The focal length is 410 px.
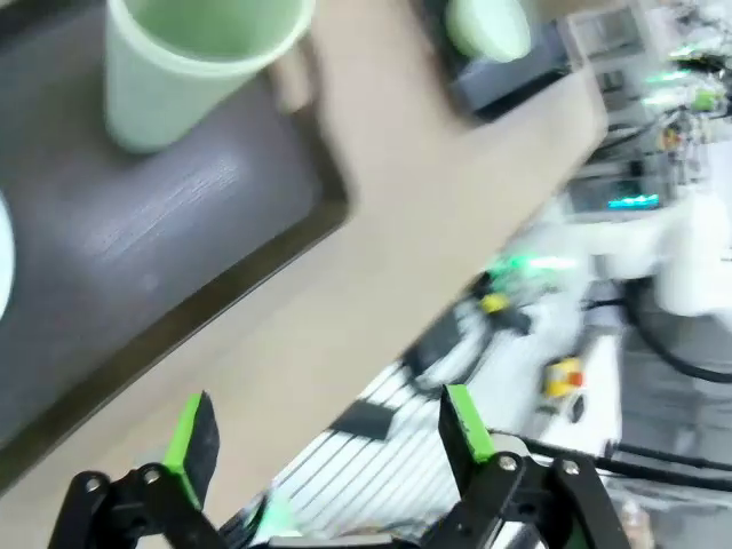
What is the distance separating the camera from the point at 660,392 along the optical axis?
3.06 metres

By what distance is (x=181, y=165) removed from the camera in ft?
0.91

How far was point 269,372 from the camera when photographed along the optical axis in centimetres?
33.7

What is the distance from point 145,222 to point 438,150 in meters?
0.31

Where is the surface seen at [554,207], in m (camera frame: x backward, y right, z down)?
(-0.872, 0.431, -0.166)

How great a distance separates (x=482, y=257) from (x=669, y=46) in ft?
6.72

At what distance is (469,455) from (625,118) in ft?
7.38

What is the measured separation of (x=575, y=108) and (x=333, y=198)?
1.879 ft

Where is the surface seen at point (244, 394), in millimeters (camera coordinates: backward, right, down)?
(-323, -99, 93)

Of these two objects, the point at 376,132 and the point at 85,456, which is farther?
the point at 376,132

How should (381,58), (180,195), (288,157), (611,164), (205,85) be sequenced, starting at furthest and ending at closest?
(611,164) → (381,58) → (288,157) → (180,195) → (205,85)

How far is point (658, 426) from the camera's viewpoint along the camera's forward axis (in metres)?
2.95

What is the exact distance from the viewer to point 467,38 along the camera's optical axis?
1.373 feet

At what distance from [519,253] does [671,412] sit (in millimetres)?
3476

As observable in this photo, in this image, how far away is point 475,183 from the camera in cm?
48.2

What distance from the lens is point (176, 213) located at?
0.28m

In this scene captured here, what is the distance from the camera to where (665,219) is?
24.52 inches

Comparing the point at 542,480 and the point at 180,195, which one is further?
the point at 180,195

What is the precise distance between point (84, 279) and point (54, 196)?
0.205 feet

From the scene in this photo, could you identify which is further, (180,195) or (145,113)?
(180,195)

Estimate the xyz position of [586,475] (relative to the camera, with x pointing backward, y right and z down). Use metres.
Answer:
(-0.086, 0.056, 0.049)

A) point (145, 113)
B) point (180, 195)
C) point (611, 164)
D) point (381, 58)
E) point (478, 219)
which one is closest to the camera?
point (145, 113)

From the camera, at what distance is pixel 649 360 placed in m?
3.26
